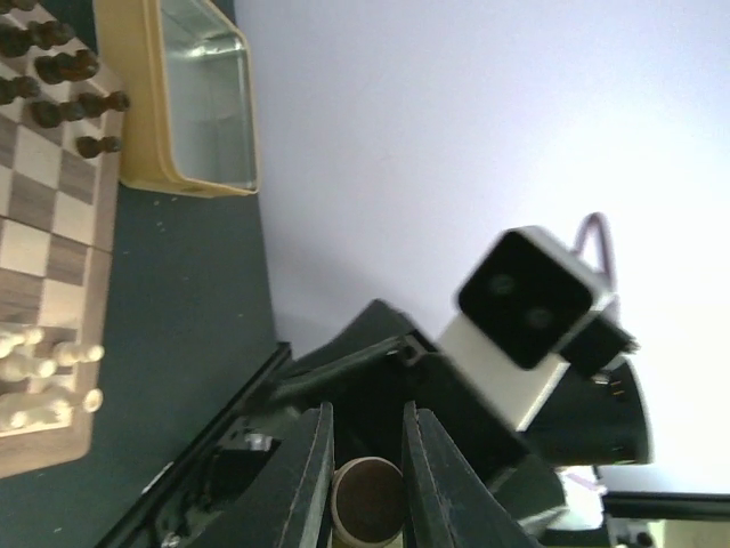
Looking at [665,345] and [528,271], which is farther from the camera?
[665,345]

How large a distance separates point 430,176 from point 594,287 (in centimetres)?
55.7

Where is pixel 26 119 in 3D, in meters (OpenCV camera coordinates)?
(-0.206, -0.095, 0.268)

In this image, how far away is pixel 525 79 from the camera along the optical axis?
63.9 centimetres

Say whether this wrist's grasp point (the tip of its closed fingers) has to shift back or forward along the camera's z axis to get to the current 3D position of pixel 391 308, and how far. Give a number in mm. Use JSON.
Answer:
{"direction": "forward", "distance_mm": 84}

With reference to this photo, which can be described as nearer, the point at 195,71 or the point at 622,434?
the point at 622,434

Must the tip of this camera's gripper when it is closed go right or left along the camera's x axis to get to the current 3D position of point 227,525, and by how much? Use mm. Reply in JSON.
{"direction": "left", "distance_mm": 18}

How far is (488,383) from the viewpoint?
18.0cm

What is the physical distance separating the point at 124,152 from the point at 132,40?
0.09 metres

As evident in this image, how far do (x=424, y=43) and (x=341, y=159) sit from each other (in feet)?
0.68

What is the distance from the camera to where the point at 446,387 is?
17.0 cm

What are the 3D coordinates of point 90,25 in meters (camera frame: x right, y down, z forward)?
(-0.222, -0.201, 0.355)

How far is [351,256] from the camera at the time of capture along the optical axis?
73.1 cm

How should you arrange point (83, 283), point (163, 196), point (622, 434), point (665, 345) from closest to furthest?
point (622, 434) → point (83, 283) → point (163, 196) → point (665, 345)

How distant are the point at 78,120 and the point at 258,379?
0.44 meters

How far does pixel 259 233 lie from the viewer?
677 mm

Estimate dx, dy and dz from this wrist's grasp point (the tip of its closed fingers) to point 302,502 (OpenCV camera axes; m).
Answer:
(-0.009, -0.004, -0.039)

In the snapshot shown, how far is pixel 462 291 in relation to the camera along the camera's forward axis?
18.1 cm

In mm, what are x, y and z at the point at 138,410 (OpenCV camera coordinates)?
(-201, 117, 390)

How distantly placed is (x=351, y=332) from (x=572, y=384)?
13.9 cm

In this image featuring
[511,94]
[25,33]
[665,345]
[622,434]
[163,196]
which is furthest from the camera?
[665,345]

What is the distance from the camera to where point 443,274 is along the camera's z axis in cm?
71.6

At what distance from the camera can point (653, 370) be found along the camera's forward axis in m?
0.70

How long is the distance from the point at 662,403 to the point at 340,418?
73.0cm

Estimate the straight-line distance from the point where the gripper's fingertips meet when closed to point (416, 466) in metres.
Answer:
0.03

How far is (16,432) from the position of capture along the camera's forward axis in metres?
0.25

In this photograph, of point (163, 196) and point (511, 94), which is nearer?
point (163, 196)
